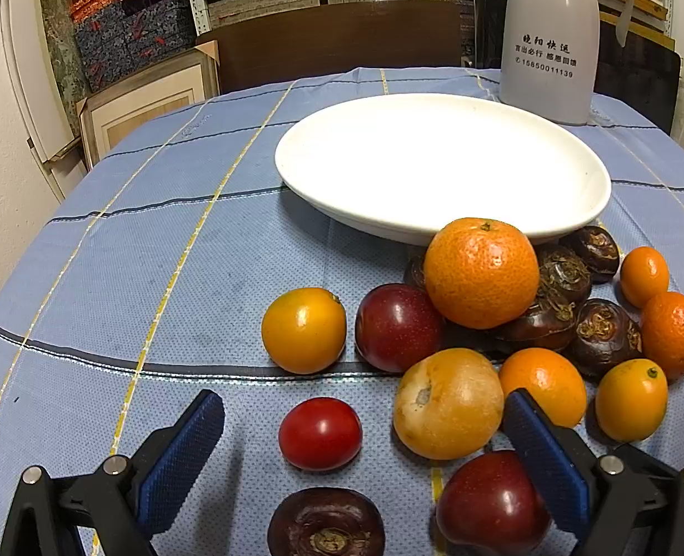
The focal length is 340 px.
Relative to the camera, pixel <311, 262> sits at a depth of 208 mm.
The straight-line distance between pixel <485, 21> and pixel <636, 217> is 1036 mm.
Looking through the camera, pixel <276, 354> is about 139 mm away.
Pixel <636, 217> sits 208 mm from the camera.
